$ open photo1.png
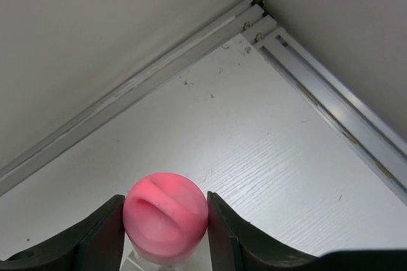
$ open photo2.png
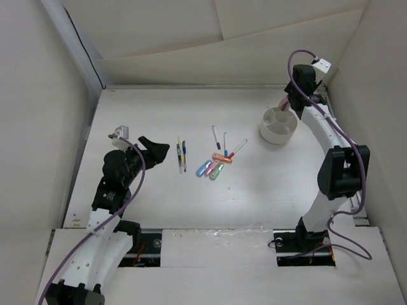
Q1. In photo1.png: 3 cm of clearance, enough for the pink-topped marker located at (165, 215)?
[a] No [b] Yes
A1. [a]

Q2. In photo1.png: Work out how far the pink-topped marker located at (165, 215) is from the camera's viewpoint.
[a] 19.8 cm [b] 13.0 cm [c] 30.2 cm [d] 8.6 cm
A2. [b]

